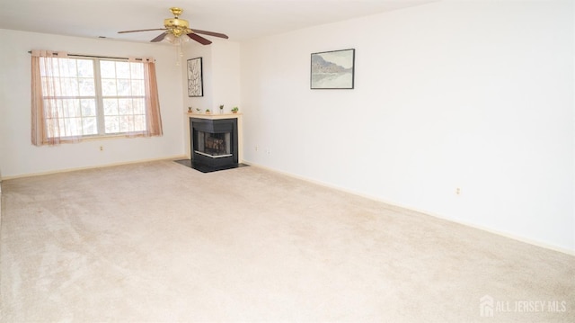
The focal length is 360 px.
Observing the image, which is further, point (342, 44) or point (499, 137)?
point (342, 44)

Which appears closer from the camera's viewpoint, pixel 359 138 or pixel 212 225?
pixel 212 225

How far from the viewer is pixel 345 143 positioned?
16.7ft

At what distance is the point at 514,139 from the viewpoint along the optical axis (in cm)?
342

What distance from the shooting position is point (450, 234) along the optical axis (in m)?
3.58

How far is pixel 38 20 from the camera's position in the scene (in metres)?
4.80

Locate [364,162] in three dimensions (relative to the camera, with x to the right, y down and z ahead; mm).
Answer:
(1049, 12, 4867)

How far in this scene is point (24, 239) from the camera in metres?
3.41

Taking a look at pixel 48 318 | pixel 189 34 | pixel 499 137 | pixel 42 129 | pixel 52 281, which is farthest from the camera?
pixel 42 129

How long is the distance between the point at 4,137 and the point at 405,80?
244 inches

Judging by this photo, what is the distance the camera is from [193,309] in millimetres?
2332

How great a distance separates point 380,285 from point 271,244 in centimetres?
111

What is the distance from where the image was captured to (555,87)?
123 inches

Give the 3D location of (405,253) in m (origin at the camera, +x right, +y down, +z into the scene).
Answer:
(1.04, 0.81, 3.14)

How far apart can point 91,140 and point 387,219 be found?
18.1 feet

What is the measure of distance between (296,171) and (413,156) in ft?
7.26

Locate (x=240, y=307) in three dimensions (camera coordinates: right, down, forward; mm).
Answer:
(-313, 966, 2365)

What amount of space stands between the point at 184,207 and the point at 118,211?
0.76 metres

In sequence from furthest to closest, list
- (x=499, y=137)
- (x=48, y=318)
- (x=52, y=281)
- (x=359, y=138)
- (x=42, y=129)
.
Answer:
(x=42, y=129) → (x=359, y=138) → (x=499, y=137) → (x=52, y=281) → (x=48, y=318)

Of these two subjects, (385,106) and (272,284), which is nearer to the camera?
(272,284)

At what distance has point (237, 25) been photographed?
16.9 ft

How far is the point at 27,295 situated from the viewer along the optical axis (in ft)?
8.09

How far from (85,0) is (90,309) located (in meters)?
3.17
